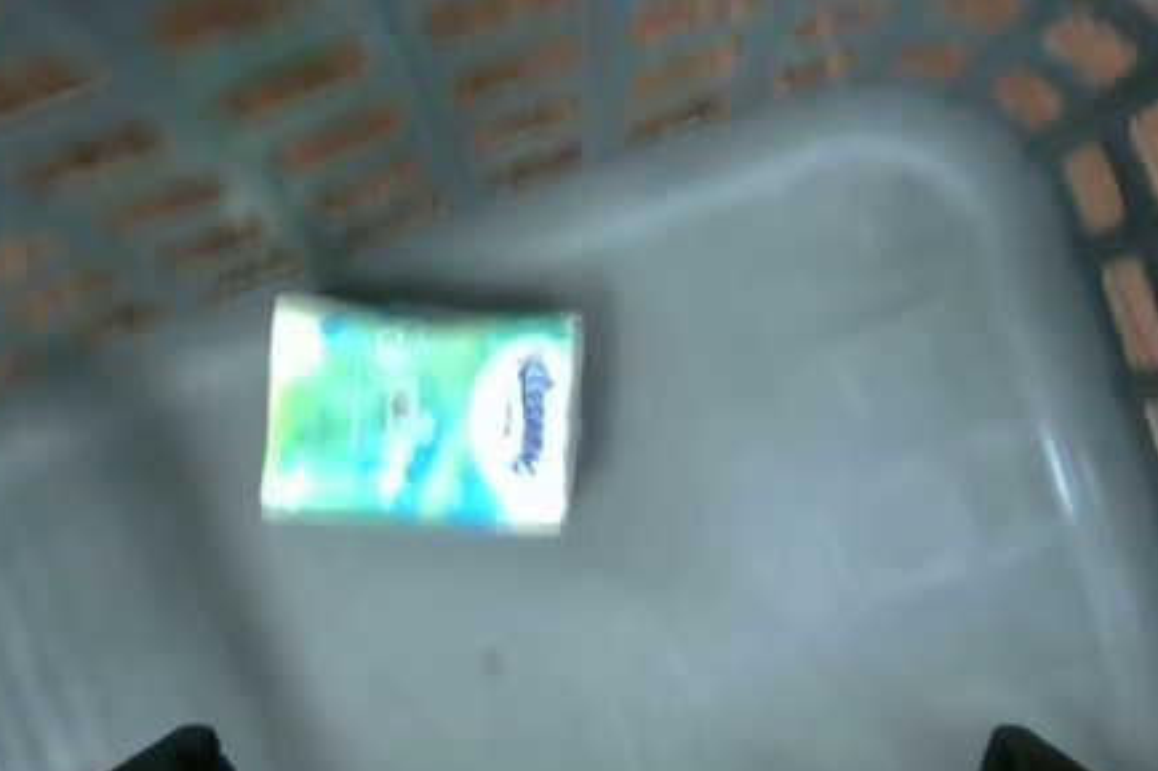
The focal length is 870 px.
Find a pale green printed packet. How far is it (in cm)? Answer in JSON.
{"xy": [420, 406], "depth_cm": 20.5}
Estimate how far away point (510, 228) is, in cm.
22.5
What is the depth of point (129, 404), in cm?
23.4
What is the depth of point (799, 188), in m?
0.224
